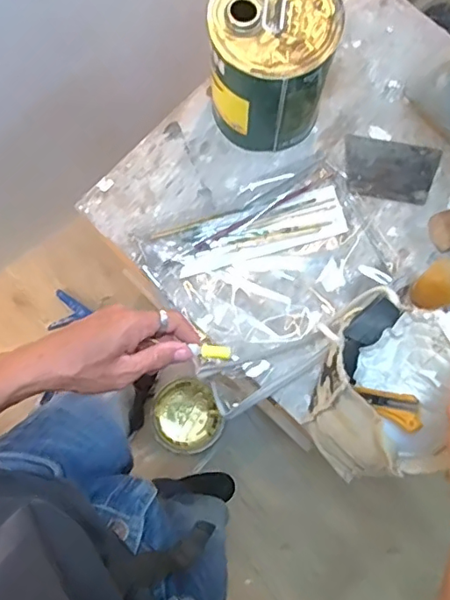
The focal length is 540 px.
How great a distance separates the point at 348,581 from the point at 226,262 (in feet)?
2.94

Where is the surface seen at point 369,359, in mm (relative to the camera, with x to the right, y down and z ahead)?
(184, 76, 684)

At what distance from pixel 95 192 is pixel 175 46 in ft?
1.60

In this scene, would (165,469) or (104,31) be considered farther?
(165,469)

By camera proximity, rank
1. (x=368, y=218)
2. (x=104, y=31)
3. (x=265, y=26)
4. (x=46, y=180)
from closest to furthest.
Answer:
(x=265, y=26)
(x=368, y=218)
(x=104, y=31)
(x=46, y=180)

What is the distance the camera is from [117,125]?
1202mm

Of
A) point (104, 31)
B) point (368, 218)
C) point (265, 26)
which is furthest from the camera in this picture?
point (104, 31)

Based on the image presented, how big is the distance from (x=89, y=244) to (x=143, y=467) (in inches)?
24.44

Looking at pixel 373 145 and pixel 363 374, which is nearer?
pixel 363 374

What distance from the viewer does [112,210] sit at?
815 millimetres

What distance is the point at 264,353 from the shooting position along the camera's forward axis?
2.515 feet

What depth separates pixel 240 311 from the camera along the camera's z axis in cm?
78.4

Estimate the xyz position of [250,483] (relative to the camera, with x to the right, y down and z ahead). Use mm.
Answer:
(64, 459, 1345)

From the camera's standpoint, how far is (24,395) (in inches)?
16.28

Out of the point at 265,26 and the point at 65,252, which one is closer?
the point at 265,26

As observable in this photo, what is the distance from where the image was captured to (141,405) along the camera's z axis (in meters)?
1.38

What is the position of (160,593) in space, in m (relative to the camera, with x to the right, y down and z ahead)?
(-0.053, 0.243, 0.449)

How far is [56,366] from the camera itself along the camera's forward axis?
0.42 meters

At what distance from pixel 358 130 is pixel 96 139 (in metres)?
0.62

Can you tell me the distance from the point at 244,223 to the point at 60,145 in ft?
1.84

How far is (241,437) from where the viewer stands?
1.34 metres

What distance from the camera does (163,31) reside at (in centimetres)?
107.9

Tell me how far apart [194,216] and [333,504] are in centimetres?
84.1
